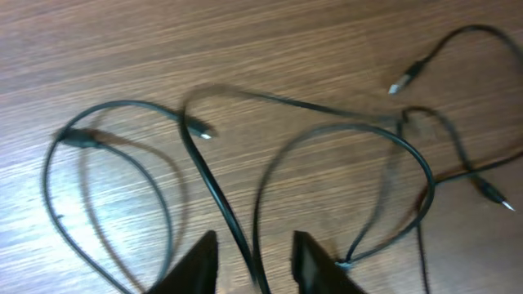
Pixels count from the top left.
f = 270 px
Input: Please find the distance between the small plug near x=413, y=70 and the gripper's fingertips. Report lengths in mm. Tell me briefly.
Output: Close to 203 millimeters.
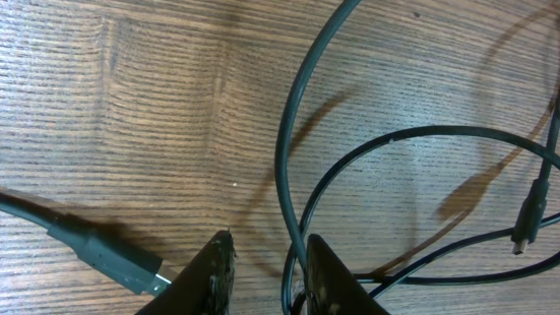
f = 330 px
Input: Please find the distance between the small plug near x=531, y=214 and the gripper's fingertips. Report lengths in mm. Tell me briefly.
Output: Close to 152 millimeters.
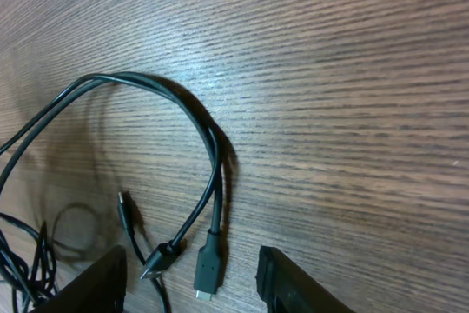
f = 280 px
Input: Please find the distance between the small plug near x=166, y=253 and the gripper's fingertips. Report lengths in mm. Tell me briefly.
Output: Close to 63 millimeters.
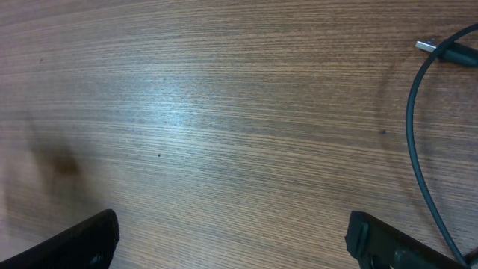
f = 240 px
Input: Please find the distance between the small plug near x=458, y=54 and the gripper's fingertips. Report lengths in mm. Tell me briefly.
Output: Close to 189 millimeters.
